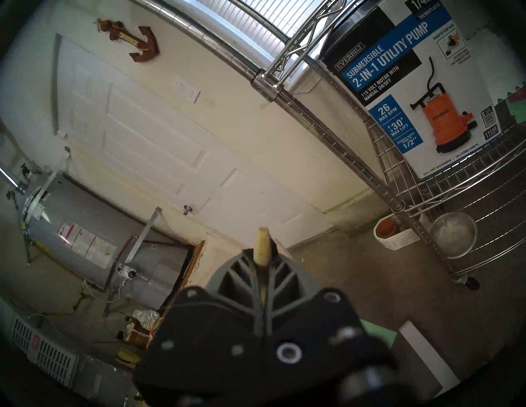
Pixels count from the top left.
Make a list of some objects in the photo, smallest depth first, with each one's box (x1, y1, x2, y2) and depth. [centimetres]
green paper sheet: [360, 319, 397, 348]; 14.7 cm
utility pump box: [321, 0, 501, 178]; 24.6 cm
brown anchor decoration: [97, 19, 159, 62]; 62.6 cm
white plastic planter: [373, 214, 431, 250]; 85.8 cm
terracotta pot: [376, 218, 399, 239]; 95.7 cm
white door: [57, 38, 332, 247]; 112.1 cm
gray water heater: [20, 175, 191, 309]; 131.3 cm

